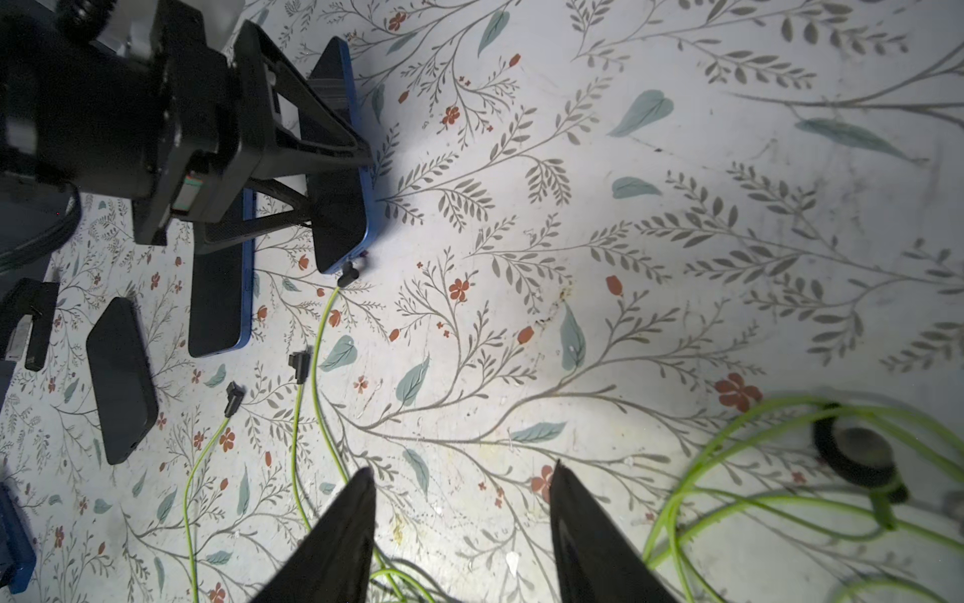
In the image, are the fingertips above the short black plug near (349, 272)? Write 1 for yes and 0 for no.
0
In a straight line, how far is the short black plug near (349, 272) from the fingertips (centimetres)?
16.8 cm
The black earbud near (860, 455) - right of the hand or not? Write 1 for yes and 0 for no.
1
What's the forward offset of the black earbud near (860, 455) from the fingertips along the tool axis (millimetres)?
24 mm
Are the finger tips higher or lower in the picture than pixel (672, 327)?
lower
